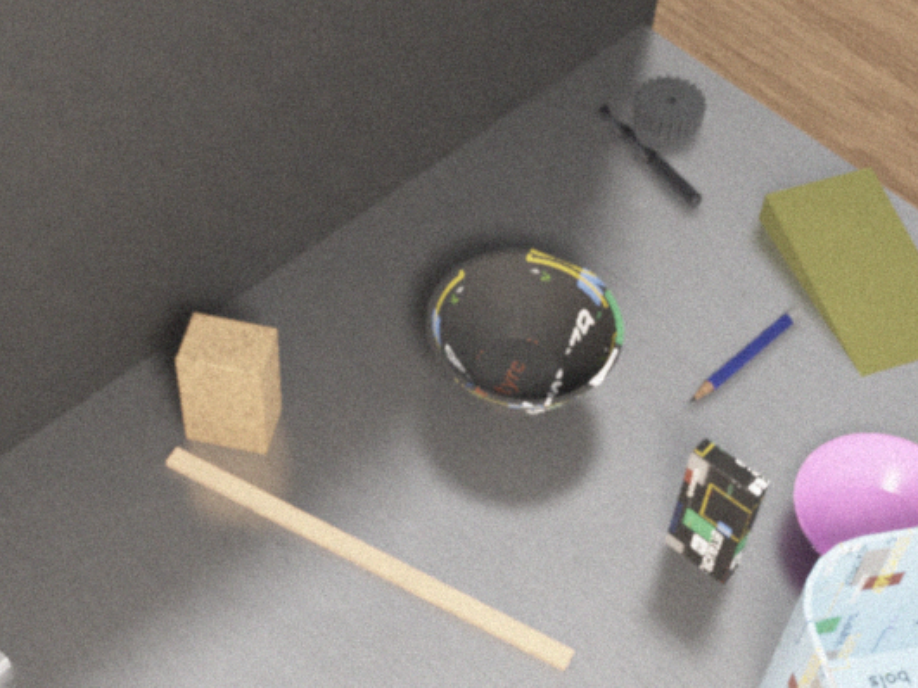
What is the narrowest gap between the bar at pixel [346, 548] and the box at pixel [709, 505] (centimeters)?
8.2
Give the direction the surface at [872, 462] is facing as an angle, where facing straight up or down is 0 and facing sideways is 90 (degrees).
45
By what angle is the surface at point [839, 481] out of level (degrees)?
41
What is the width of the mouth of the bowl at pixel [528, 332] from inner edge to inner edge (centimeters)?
9.9
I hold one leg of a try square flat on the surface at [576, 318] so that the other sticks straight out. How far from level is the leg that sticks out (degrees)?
29
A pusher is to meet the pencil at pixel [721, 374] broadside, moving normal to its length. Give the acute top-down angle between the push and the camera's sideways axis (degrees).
42
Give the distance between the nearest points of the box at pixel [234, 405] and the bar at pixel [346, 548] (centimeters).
0.9
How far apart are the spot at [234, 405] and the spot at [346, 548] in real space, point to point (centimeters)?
9.4
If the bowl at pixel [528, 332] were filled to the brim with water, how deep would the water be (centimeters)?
4.5
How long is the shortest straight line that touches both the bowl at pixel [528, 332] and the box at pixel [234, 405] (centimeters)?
8.0
